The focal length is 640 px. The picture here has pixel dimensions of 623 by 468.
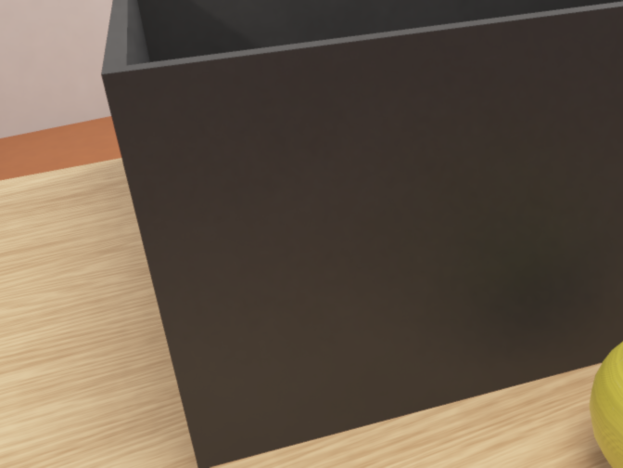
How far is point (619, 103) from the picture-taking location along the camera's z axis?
0.24 metres

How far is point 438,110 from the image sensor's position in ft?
0.74

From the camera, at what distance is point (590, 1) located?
647 mm

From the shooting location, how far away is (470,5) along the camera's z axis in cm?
61.9

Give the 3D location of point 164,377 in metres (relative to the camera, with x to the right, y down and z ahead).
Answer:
(-0.075, 0.073, 0.330)

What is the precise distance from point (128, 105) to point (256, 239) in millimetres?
64

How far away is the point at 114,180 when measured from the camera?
0.56m

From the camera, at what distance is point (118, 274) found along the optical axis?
0.42 m

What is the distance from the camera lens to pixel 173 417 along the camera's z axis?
0.30 meters

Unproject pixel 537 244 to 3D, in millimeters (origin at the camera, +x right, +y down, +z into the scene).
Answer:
(95, 4, 265)

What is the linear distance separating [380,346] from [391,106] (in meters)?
0.10

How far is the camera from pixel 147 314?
38.1cm

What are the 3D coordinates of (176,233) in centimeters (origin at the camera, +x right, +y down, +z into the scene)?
(-4.6, 0.0, 22.3)

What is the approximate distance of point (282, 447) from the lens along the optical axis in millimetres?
281

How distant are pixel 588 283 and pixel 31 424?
0.27 m
